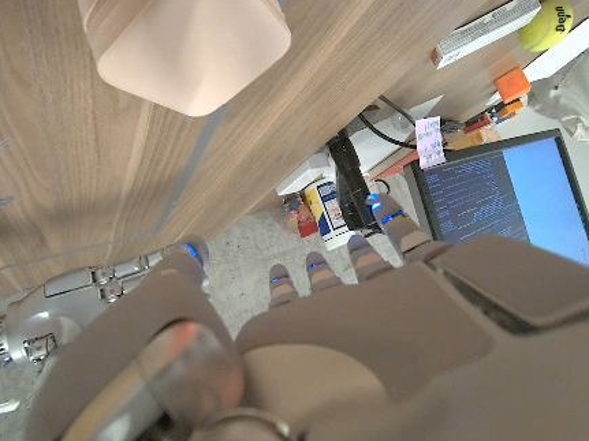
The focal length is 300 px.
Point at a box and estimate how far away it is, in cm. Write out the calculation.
Position in the image: (183, 25)
Opposite edges: (85, 33), (290, 33)
Size in the image = 290 - 85 = 205 px
True size ~ 12.1 cm
Depth = focal length * true size / size in the image = 300 * 12.1 / 205 = 17.7 cm
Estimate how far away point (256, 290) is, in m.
1.021
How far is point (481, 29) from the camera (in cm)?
44.9
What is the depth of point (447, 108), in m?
0.836
